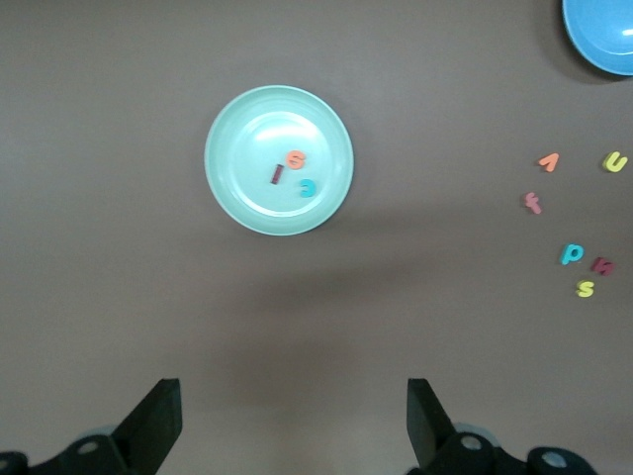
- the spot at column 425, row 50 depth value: 501 mm.
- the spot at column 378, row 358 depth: 603 mm.
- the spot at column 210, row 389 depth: 621 mm.
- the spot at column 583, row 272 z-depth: 568 mm.
